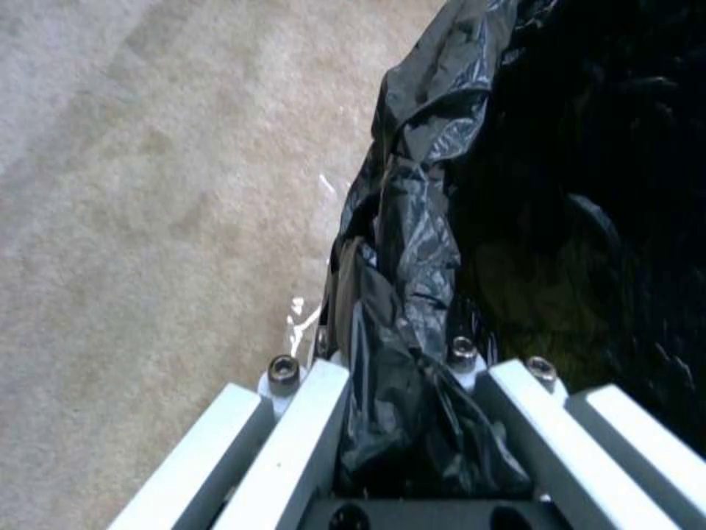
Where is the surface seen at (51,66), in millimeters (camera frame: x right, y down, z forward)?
(-383, -187, 454)

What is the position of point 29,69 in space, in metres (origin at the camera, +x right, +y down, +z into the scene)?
(-0.398, -0.179, 0.441)

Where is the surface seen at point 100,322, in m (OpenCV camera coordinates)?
(-0.265, 0.046, 0.376)

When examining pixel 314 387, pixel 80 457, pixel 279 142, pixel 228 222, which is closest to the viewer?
pixel 314 387

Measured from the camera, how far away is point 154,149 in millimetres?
475

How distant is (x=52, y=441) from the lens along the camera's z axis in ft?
1.064

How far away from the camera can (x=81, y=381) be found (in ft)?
1.147

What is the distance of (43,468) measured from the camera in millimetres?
315

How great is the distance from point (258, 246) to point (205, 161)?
0.393 ft

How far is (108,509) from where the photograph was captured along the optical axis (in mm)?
322

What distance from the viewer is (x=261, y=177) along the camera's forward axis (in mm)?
533

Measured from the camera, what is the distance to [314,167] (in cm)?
58.4

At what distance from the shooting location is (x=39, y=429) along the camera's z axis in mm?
323

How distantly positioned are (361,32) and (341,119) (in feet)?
0.766

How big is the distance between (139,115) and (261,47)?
0.241 meters

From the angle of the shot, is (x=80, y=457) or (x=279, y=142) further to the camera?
(x=279, y=142)

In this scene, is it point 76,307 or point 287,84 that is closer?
point 76,307

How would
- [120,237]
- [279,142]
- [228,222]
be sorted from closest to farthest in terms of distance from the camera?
[120,237] → [228,222] → [279,142]

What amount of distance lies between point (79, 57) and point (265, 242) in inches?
12.08

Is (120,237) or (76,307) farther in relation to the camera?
(120,237)

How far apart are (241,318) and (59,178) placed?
0.238 meters

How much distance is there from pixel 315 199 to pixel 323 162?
6.5 centimetres

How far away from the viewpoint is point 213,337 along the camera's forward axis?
0.419 meters
